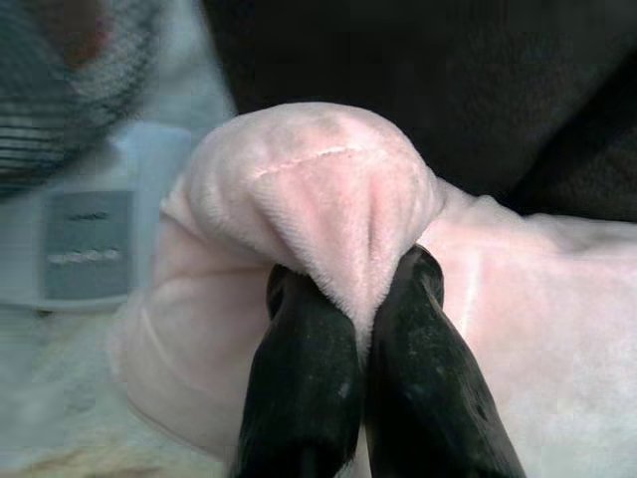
depth check: pixel 258,169 beyond pixel 194,243? Yes or no? -> No
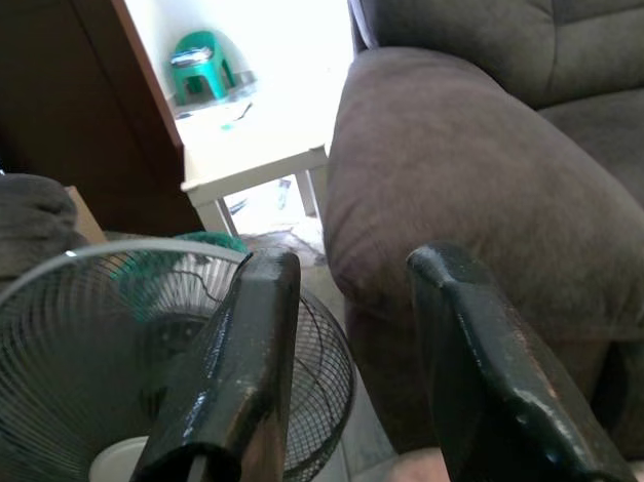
depth check: the armrest at 457,199 beyond pixel 442,293? Yes or no? -> Yes
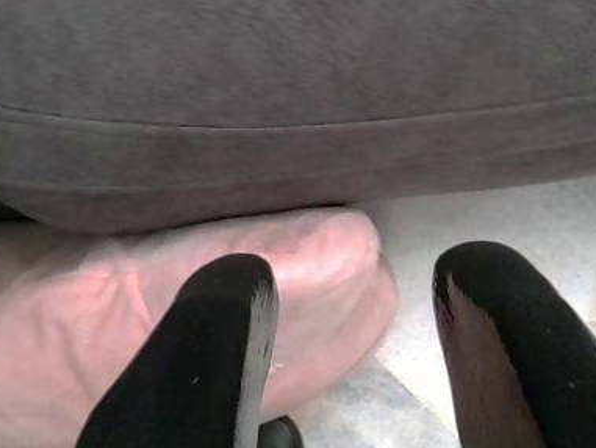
depth check: pixel 346,337 beyond the pillow at 36,334? Yes or no? -> Yes
